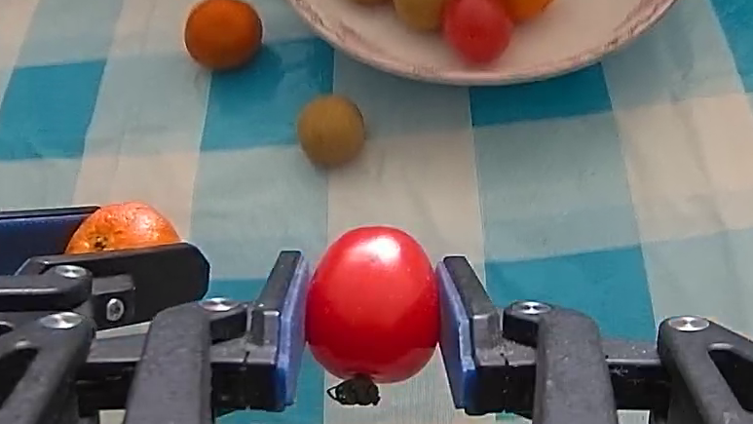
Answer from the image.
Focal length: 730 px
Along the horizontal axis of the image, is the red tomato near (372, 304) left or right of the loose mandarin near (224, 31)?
right
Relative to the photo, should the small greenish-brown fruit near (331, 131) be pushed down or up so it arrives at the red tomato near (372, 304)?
down
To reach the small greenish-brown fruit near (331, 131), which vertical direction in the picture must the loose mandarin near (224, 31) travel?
down
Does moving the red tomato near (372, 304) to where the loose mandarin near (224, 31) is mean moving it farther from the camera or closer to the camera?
farther
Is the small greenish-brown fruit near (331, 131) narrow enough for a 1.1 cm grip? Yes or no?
no
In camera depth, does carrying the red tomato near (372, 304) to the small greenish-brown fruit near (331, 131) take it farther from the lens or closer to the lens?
farther
